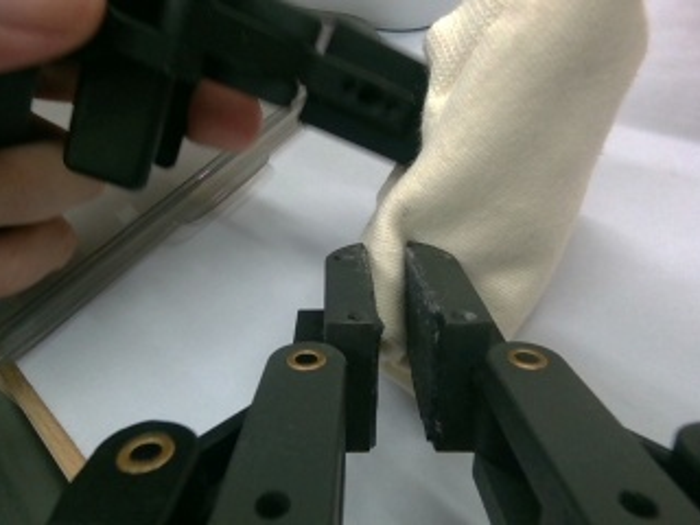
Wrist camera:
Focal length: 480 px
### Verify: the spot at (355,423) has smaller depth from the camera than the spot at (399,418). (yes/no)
Yes.

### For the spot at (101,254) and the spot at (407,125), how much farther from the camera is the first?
Roughly 5.8 centimetres.

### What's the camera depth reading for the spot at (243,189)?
Roughly 17.9 centimetres.

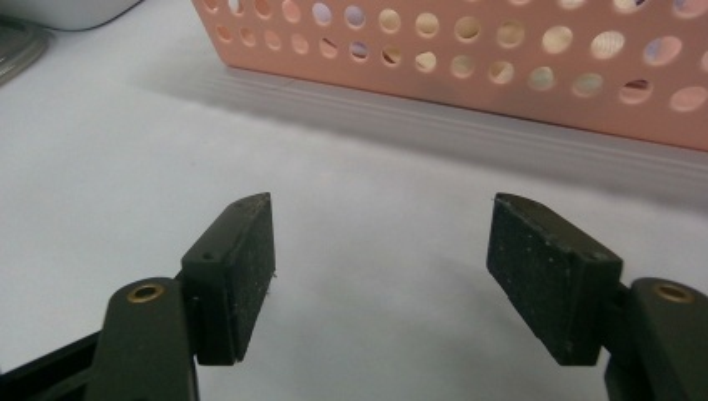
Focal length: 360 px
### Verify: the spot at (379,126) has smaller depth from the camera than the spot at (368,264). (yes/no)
No.

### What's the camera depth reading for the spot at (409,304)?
Roughly 11.1 centimetres.

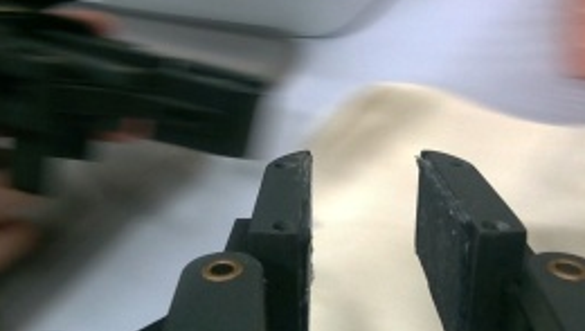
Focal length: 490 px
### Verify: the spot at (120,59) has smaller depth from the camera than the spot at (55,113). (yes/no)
No.

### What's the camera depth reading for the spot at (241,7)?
Roughly 30.8 centimetres.

